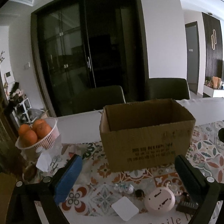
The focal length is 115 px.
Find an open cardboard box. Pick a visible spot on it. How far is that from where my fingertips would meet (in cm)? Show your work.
Where the fingertips would meet: at (128, 153), depth ≈ 13.1 cm
Open cardboard box: at (146, 138), depth ≈ 24.9 cm
Forward = object depth − fingertip depth = 24.9 − 13.1 = 11.8 cm
Right of the fingertips ≈ 4.1 cm
Down from the fingertips ≈ -0.2 cm
Distance = √(forward² + right² + down²) = √(11.8² + 4.1² + (-0.2)²) = 12.5 cm
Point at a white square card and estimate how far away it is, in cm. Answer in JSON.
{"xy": [125, 211], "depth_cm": 20.1}
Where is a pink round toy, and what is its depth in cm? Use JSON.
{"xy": [159, 201], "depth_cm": 20.4}
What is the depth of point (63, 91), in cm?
147.0
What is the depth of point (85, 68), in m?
1.34
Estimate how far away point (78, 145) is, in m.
0.37
